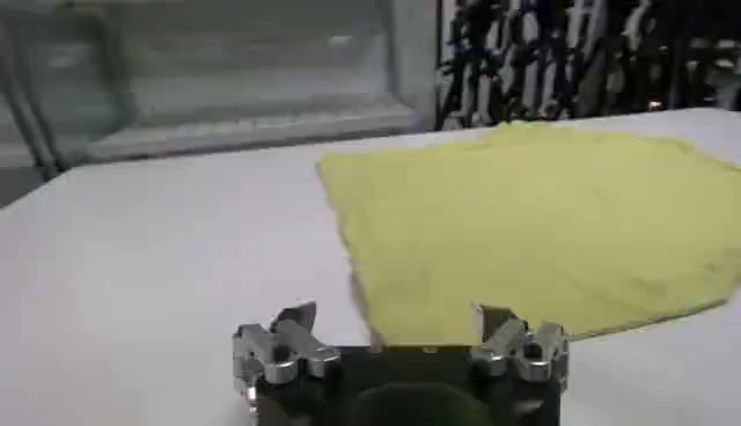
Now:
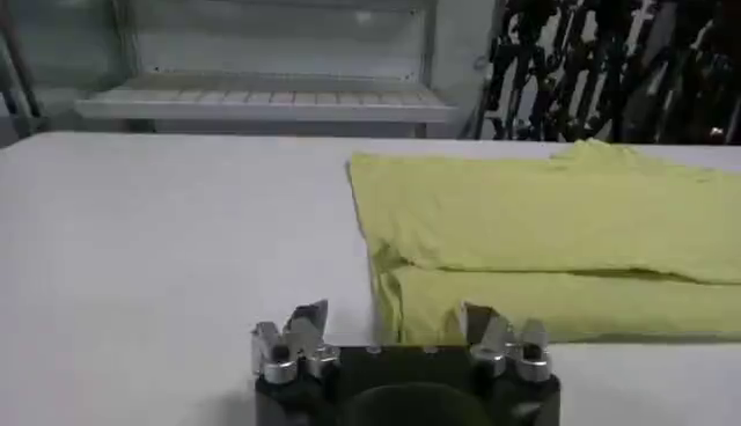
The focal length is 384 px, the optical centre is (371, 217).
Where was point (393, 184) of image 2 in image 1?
[353, 171]
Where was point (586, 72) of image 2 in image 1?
[533, 66]
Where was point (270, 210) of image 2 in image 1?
[261, 197]
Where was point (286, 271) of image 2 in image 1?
[275, 230]
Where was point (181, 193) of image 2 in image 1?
[194, 195]
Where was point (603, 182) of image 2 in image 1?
[520, 151]
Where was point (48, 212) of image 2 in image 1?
[101, 216]
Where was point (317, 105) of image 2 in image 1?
[297, 124]
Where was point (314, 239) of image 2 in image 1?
[294, 210]
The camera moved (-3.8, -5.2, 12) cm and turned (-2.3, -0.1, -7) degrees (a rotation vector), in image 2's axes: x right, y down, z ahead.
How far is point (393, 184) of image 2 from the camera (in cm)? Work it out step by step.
Same point in image 1: (353, 171)
Lens distortion: small
Without the rotation = (353, 171) rotated by (2.3, 0.1, 7) degrees = (360, 153)
Parallax in x = 360 - 393 = -33 px
Pixels from centre = 360 - 371 = -11 px
Depth = (focal length × move right - pixels from centre × move ahead) / parallax = (384 × (-3.8) - (-11) × 12) / (-33) = (-1459.2 - (-132)) / (-33) = -1327.2 / (-33) = 40.2 cm
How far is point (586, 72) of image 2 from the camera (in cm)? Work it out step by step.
Same point in image 1: (533, 66)
Lens distortion: small
Without the rotation = (533, 66) rotated by (2.3, 0.1, 7) degrees = (555, 69)
Parallax in x = 555 - 586 = -31 px
Pixels from centre = 555 - 371 = 184 px
Depth = (focal length × move right - pixels from centre × move ahead) / parallax = (384 × (-3.8) - 184 × 12) / (-31) = (-1459.2 - 2208) / (-31) = -3667.2 / (-31) = 118.3 cm
